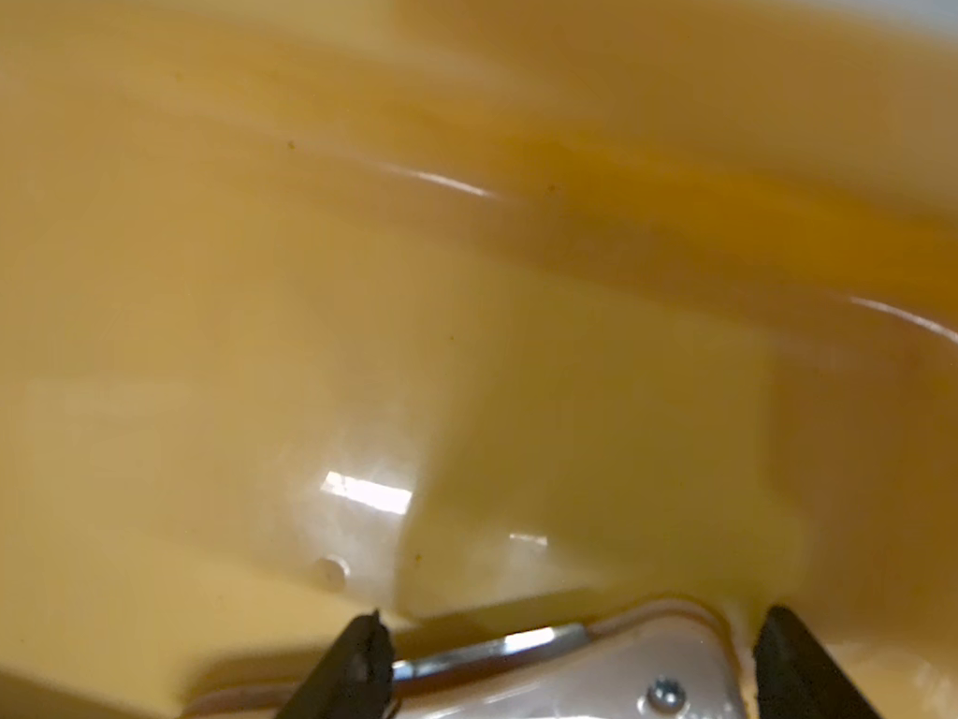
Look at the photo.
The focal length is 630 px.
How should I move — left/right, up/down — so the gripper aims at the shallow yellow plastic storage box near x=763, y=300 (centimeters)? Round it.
Right 3 centimetres, up 5 centimetres

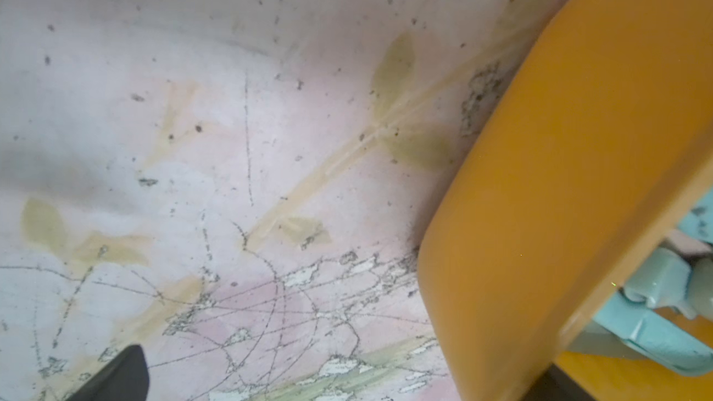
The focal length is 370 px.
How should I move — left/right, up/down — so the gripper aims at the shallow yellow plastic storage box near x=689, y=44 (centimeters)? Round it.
Right 7 centimetres, up 7 centimetres

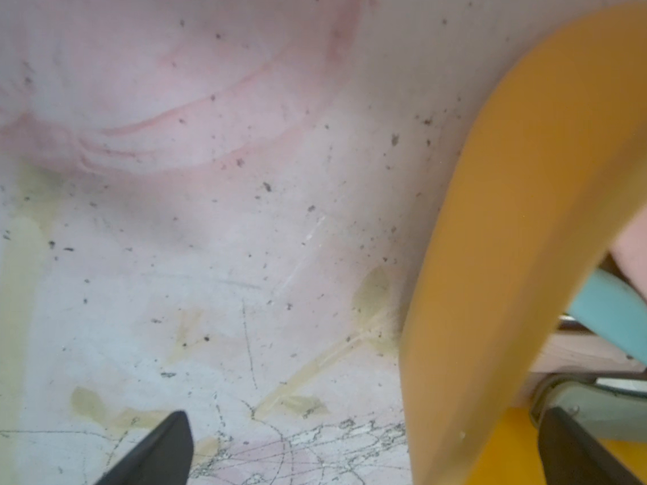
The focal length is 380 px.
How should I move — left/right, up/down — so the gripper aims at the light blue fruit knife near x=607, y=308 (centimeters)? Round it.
Right 8 centimetres, up 1 centimetre

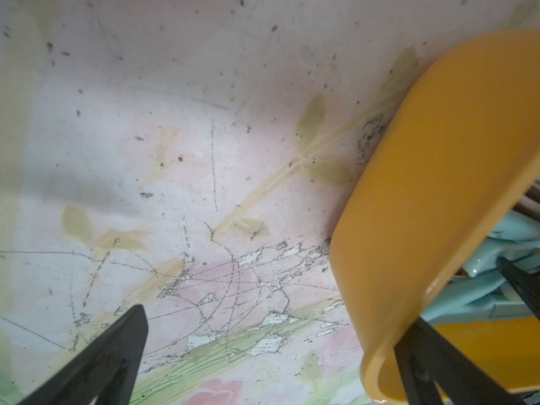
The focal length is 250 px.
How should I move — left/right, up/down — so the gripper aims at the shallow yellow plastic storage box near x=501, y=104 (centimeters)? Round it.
Right 6 centimetres, up 7 centimetres

